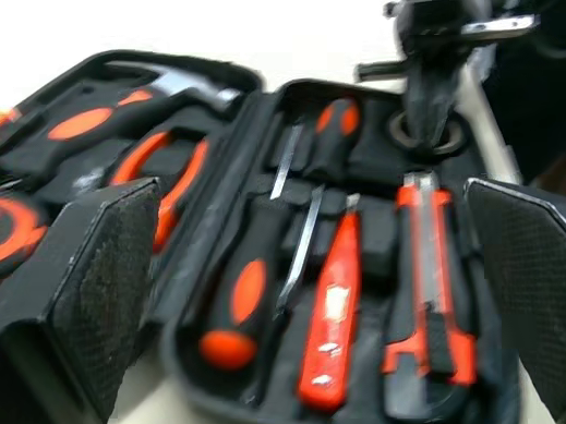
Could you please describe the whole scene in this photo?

An open black case holding hand tools in black and orange-red lies on a pale surface. The tools, including a hammer and screwdrivers, sit in moulded compartments on both sides of the case. Dark gripper fingers show at the left and right edges, and another dark mechanical-looking object reaches in at the top right.

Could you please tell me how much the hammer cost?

Sorry, the photo can't show its price.

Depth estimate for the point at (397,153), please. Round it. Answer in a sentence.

It's roughly 0.28 meters from the lens.

